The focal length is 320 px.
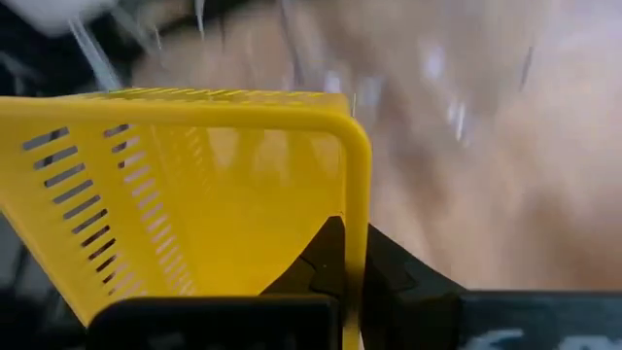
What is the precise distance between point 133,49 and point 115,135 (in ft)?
1.719

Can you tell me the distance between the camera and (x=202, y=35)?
54.2 centimetres

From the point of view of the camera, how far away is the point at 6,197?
109 mm

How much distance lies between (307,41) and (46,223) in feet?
1.433

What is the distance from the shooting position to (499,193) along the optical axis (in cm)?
29.6

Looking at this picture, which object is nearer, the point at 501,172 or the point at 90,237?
the point at 90,237

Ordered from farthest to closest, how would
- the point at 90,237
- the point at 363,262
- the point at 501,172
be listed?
1. the point at 501,172
2. the point at 90,237
3. the point at 363,262

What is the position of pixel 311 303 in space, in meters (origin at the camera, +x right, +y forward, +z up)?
(-0.001, 0.035, -0.014)

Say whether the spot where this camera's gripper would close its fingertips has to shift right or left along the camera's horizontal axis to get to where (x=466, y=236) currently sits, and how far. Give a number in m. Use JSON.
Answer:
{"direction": "right", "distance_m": 0.127}

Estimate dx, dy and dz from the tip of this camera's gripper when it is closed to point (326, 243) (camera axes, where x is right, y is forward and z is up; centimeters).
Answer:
(-0.8, -2.7, 0.1)

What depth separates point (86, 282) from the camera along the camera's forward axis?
0.136 m

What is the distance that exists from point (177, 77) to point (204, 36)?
105 millimetres

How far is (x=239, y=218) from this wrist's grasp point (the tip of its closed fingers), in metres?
0.091

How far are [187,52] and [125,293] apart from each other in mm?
465

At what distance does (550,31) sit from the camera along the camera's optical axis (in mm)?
357

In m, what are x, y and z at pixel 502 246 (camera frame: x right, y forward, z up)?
(0.164, 0.275, -0.062)

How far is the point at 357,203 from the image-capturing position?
71 millimetres

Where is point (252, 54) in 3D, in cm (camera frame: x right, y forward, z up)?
(-10.4, 51.2, 19.7)

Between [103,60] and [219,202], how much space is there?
51.3cm

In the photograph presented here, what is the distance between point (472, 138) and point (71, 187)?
335mm

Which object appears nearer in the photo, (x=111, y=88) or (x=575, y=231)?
(x=575, y=231)

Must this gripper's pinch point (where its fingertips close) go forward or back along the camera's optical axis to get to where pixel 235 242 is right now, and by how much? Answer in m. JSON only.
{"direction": "forward", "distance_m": 0.077}

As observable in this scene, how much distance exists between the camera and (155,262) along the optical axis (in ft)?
0.567

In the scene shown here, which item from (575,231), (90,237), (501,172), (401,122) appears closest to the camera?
(90,237)

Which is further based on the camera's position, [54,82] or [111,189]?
[54,82]

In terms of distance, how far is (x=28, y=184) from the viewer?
11.5 cm

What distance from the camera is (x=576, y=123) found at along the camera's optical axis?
302 mm
